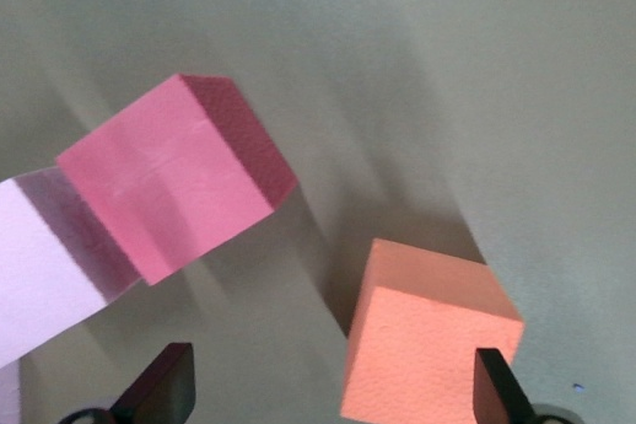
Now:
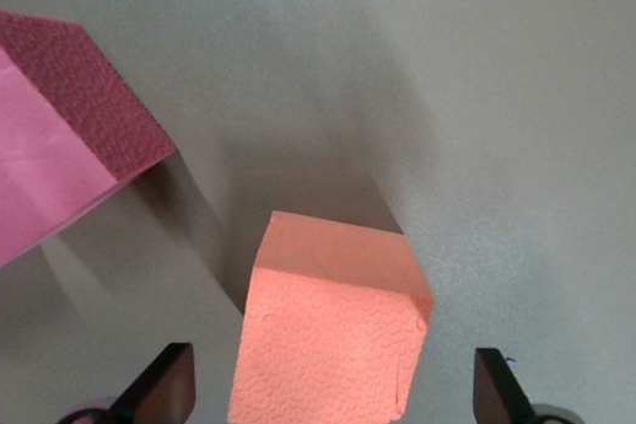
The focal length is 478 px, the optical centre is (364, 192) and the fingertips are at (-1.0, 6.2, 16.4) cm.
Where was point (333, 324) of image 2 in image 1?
[436, 338]
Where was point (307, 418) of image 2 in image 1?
[407, 418]
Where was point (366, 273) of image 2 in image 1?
[463, 297]
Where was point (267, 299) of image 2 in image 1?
[384, 313]
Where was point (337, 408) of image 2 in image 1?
[433, 411]
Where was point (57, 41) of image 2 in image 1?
[223, 94]
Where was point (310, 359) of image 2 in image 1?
[414, 367]
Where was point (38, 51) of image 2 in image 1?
[216, 105]
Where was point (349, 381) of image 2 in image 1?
[446, 388]
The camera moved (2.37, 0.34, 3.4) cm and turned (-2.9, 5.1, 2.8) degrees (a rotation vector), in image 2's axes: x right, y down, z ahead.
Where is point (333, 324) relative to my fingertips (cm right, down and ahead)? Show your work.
Same point in image 1: (436, 338)
Lens distortion: small
With the camera's turn undone = (436, 338) rotated by (2.9, -5.1, -2.8) degrees = (399, 308)
Disparity in x = 399 - 333 = 66 px
Pixels from centre = 399 - 364 = 35 px
Depth = (focal length × move right - pixels from centre × move ahead) / disparity = (478 × 2.37 - 35 × 3.4) / 66 = (1132.86 - 119) / 66 = 1013.86 / 66 = 15.4 cm
Right of the camera = (x - centre x) × depth / focal length = (333 - 364) × 15.4 / 478 = -1.0 cm
Down from the camera = (y - centre y) × depth / focal length = (324 - 192) × 15.4 / 478 = 4.3 cm
From the fingertips = (right, down, depth) - fingertips = (-1.0, 4.3, 15.4) - (-1.0, 6.2, 16.4) = (0.0, -1.9, -1.0) cm
Between the fingers? no
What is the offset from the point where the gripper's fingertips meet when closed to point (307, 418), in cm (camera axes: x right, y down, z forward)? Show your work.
Same point in image 1: (407, 418)
Lens distortion: small
With the camera's turn undone = (407, 418) rotated by (2.9, -5.1, -2.8) degrees = (374, 387)
Disparity in x = 374 - 307 = 67 px
Pixels from centre = 374 - 364 = 10 px
Depth = (focal length × move right - pixels from centre × move ahead) / disparity = (478 × 2.37 - 10 × 3.4) / 67 = (1132.86 - 34) / 67 = 1098.86 / 67 = 16.4 cm
Right of the camera = (x - centre x) × depth / focal length = (307 - 364) × 16.4 / 478 = -2.0 cm
Down from the camera = (y - centre y) × depth / focal length = (418 - 192) × 16.4 / 478 = 7.8 cm
From the fingertips = (right, down, depth) - fingertips = (-2.0, 7.8, 16.4) - (-1.0, 6.2, 16.4) = (-1.0, 1.6, 0.0) cm
Between the fingers? maybe
